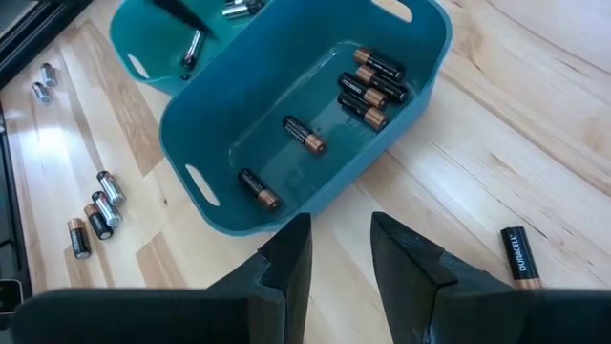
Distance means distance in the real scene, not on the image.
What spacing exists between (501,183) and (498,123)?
4.8 cm

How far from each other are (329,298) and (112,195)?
0.882 feet

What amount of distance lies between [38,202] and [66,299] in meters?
0.509

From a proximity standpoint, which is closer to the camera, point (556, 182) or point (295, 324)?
point (295, 324)

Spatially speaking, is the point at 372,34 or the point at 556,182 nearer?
the point at 556,182

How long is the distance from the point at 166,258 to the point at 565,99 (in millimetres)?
361

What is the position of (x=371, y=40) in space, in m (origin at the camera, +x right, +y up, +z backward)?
(0.056, 0.121, -0.277)

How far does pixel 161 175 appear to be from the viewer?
0.342 meters

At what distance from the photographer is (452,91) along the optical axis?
0.254m

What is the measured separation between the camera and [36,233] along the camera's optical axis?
0.393 m

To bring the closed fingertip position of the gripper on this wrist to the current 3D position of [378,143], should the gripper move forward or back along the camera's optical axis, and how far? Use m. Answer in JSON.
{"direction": "forward", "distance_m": 0.106}

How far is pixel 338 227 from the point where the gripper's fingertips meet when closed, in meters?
0.145

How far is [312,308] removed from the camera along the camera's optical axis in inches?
9.37

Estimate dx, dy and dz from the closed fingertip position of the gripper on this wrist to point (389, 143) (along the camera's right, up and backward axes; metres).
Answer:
(0.050, 0.043, -0.127)

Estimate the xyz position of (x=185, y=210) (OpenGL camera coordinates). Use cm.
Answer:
(-12.6, -3.5, -31.4)

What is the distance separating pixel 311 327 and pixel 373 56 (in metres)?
0.230

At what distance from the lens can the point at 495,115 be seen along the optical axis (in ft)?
0.770

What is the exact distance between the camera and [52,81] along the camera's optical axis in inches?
19.69

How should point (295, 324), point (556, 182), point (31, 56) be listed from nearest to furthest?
point (295, 324) < point (556, 182) < point (31, 56)

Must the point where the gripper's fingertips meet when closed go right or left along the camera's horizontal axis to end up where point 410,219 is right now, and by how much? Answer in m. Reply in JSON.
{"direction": "right", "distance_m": 0.065}

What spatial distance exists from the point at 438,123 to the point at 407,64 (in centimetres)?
5.8

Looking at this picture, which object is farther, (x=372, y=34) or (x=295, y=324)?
(x=372, y=34)

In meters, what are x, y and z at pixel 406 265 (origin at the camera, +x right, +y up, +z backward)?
(0.023, -0.021, -0.072)

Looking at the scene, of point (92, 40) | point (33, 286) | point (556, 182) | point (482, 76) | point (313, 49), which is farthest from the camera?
point (92, 40)

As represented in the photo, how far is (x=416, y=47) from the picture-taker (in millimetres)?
237

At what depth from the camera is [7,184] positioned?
0.452 metres

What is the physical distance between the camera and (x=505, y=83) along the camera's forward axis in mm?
240
